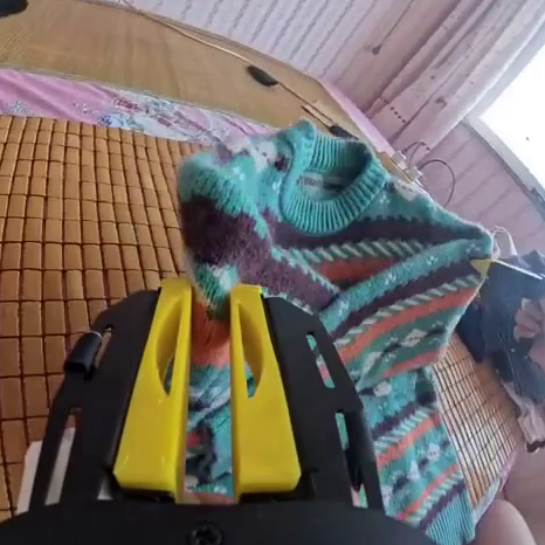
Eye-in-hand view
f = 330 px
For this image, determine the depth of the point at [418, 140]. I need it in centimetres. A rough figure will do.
173 cm

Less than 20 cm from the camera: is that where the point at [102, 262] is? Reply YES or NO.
NO

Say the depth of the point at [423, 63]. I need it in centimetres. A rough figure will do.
162 cm

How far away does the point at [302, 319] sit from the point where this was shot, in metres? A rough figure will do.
0.10 m

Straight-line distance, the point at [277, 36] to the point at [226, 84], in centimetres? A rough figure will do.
81 cm

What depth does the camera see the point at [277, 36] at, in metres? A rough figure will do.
1.39 m

